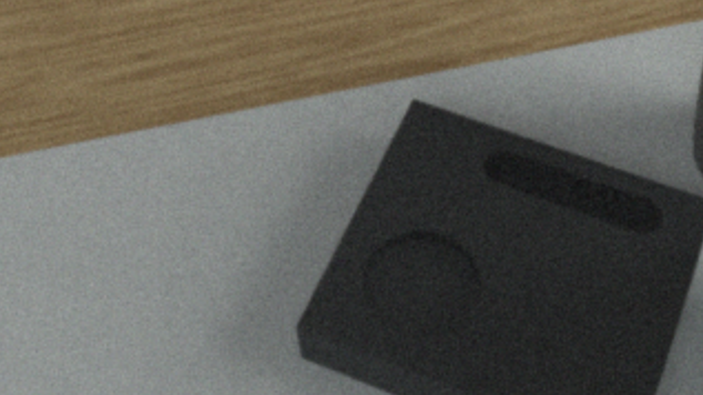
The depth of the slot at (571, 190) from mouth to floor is 1.1 centimeters.
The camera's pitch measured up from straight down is 31°.
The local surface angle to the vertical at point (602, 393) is 90°.
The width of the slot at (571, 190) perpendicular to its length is 1.1 centimeters.
